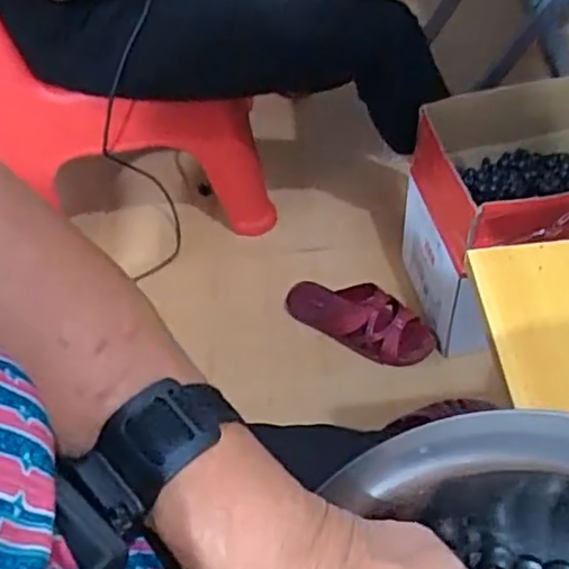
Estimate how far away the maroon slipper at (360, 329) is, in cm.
101.7
